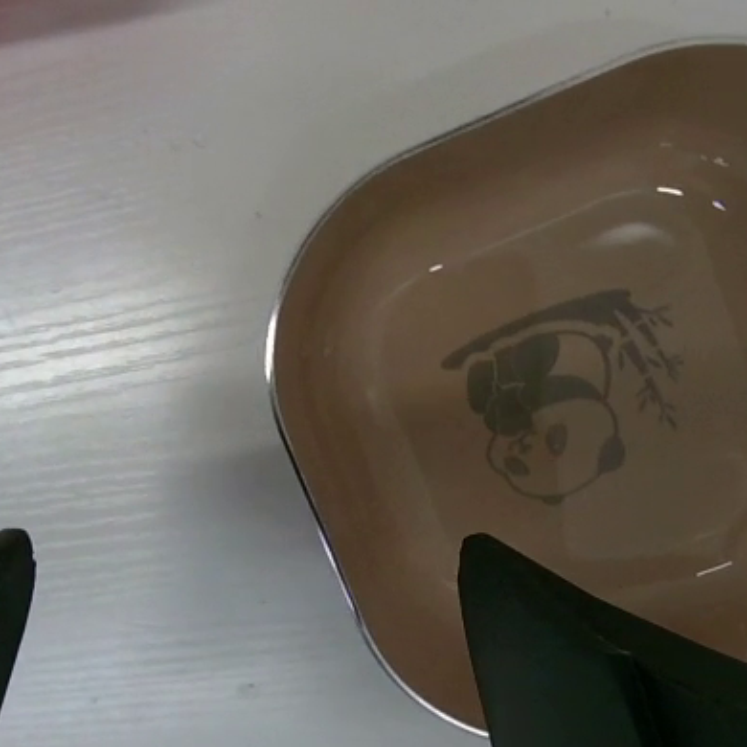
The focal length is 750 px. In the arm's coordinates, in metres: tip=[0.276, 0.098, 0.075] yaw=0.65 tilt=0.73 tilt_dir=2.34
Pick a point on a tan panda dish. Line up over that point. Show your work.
Tan panda dish: at (571, 334)
Spot straight below the gripper: (275, 490)
Offset right in the image: about 0.077 m
Offset up in the image: about 0.044 m
Image right, in the arm's axes = (cos(yaw), sin(yaw)) = (cos(0.65), sin(0.65)) = (0.796, 0.605)
Image up, in the arm's axes = (-sin(yaw), cos(yaw)) = (-0.605, 0.796)
Move = offset right * image right + offset up * image up = 0.077 * (0.796, 0.605) + 0.044 * (-0.605, 0.796) = (0.035, 0.082) m
Goal = tip + move = (0.276, 0.098) + (0.035, 0.082) = (0.311, 0.180) m
Distance to move = sqrt(0.035^2 + 0.082^2) = 0.089 m
Already lined up (within 0.02 m)? 0.089 >= 0.02, so no
